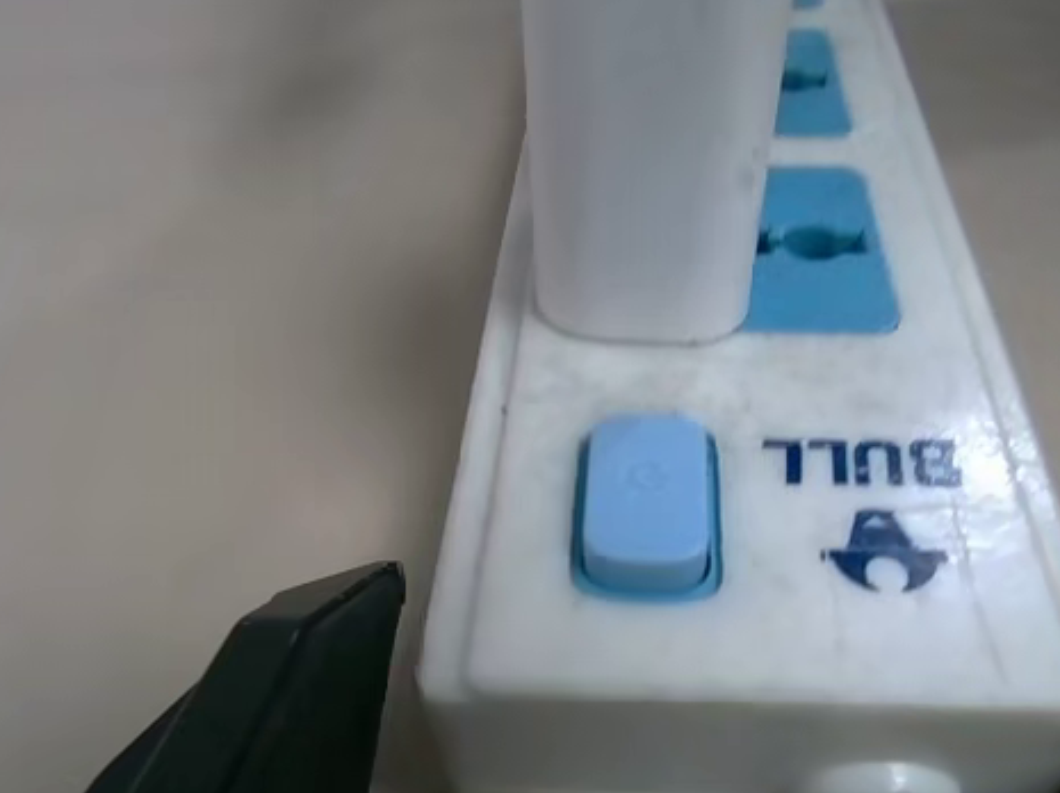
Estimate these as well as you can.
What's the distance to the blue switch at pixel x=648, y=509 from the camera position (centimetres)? I'd say 8 centimetres.
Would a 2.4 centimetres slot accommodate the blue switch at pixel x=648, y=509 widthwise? Yes.
